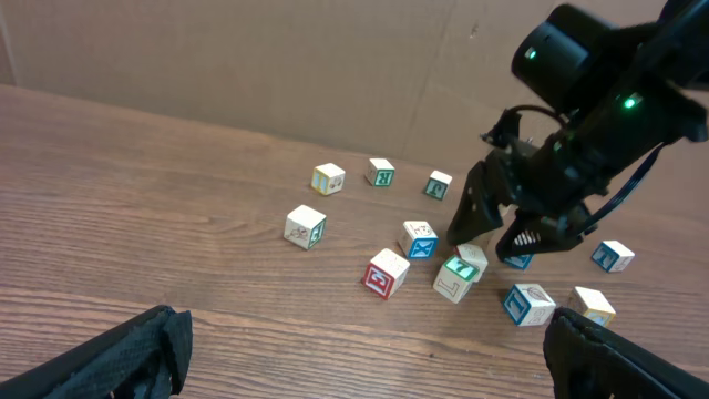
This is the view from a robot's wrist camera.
If a depth cutoff kept only the closer of the green-lettered cube at [380, 172] and the block at [527, 304], would the green-lettered cube at [380, 172] be cut out?

yes

If the yellow-faced cube at [589, 304] were moved slightly rightward in the frame, would it get farther from the pale wooden cube at [388, 267] in the image?

yes

From the wrist camera's view, if the gripper slides right, is it moving away from or toward the yellow-faced cube at [589, 304]?

toward

If I poke the right side of the green-lettered cube at [380, 172], as seen in the image, does it move closer to the block at [527, 304]?

no

From the camera, which is not to the right of the other, the green-lettered cube at [380, 172] or the block at [527, 304]?

the green-lettered cube

